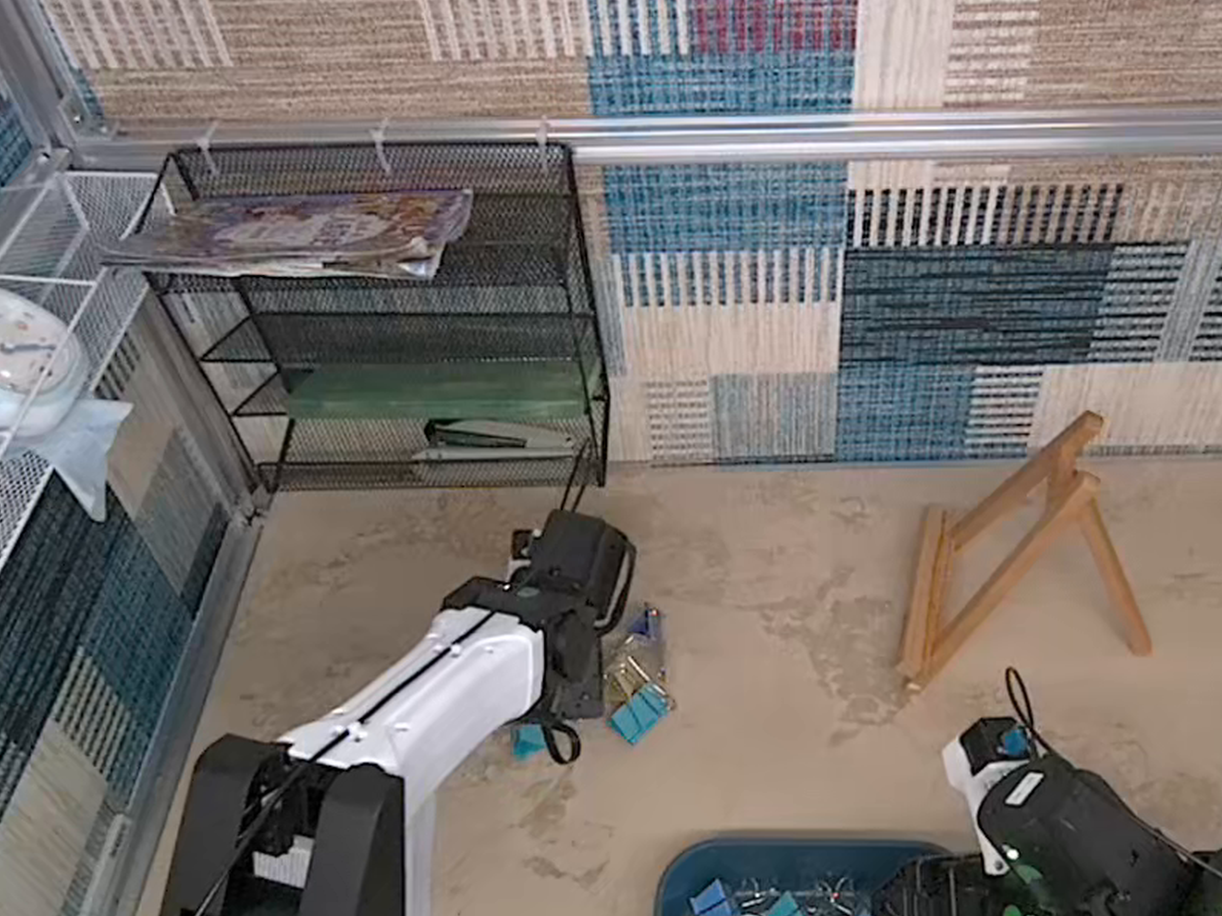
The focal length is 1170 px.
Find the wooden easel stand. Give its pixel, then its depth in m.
(959, 572), 1.094 m
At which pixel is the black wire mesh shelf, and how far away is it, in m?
(365, 323), 1.123 m
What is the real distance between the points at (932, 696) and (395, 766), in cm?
61.2
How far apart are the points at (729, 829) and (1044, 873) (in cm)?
41.2
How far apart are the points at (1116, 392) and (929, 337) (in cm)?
21.6
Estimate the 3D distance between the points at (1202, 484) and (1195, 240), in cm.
26.8
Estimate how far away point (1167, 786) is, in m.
1.000
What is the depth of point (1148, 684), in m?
1.061
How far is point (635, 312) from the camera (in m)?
1.116
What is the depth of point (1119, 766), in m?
1.002
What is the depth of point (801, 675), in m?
1.070
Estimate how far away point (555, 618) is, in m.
0.696
